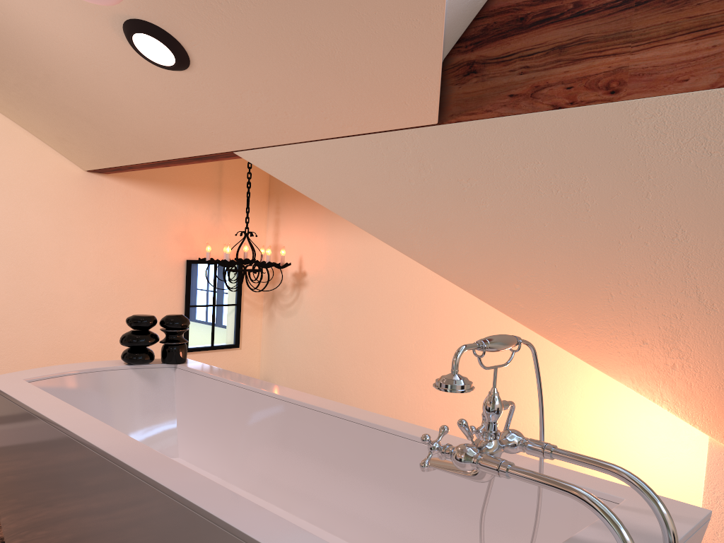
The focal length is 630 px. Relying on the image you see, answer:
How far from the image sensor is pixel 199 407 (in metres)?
2.50

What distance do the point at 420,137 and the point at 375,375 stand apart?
2203 millimetres

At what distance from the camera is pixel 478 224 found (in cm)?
207

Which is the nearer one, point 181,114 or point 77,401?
point 77,401

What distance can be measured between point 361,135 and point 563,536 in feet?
4.53

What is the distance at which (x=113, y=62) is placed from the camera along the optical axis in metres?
2.37

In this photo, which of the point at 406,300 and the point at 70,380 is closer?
the point at 70,380

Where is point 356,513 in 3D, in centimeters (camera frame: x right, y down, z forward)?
(-2, 66, 190)

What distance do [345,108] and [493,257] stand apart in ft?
2.30

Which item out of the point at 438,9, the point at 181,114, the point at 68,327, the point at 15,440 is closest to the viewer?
the point at 438,9

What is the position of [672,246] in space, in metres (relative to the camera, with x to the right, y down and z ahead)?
(0.84, -0.14, 1.69)

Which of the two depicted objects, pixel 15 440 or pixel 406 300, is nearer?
pixel 15 440

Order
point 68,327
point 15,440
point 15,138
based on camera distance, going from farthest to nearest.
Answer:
point 68,327, point 15,138, point 15,440

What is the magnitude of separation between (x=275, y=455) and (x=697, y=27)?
1.74 meters

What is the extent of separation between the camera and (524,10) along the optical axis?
5.65 ft

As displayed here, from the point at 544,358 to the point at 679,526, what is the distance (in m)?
1.93

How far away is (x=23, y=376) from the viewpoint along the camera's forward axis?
224 cm

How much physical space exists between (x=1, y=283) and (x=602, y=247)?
123 inches

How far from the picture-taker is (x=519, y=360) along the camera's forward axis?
3231mm

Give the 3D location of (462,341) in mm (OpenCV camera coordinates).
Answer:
(558, 251, 3471)

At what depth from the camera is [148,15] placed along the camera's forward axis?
2.00 metres

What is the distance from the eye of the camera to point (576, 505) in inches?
56.5

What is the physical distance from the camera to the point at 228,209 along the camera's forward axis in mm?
4425
